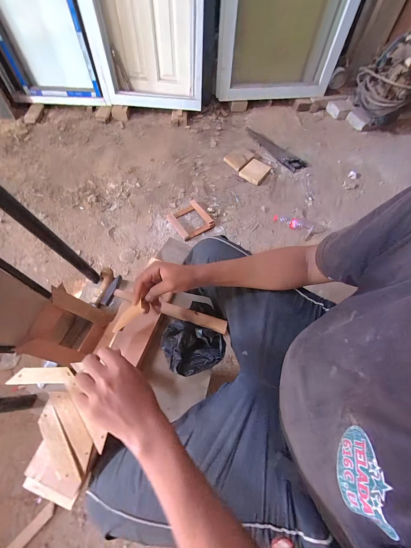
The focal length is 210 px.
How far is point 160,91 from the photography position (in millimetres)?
1764

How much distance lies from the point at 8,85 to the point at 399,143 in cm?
306.1

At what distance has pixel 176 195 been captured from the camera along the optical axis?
1.408m

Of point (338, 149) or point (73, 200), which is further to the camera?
point (338, 149)

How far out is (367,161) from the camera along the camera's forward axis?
1.534m

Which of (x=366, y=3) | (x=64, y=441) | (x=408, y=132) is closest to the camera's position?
(x=64, y=441)

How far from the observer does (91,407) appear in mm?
290

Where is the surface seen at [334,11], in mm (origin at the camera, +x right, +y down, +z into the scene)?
(741, -1504, 1234)

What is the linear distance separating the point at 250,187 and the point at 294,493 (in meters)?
1.426

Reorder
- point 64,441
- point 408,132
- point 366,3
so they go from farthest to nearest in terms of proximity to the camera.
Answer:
point 408,132 → point 366,3 → point 64,441

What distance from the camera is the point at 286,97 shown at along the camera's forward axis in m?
1.711

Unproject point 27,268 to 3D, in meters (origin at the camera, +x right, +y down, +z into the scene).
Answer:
(-0.962, -0.030, 1.162)

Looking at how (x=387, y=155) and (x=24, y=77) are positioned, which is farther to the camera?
(x=24, y=77)

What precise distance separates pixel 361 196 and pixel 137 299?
158.2cm

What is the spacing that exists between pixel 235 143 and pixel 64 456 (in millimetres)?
1861

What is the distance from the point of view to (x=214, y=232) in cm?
129.9

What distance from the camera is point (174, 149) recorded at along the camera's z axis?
63.83 inches

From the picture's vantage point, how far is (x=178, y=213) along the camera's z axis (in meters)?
1.348

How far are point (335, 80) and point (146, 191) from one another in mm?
1611

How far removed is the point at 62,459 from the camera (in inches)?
16.57

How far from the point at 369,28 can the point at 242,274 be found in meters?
2.096

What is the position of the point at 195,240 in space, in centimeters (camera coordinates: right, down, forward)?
(-6.0, -19.9, 126.6)

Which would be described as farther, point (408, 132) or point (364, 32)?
point (408, 132)
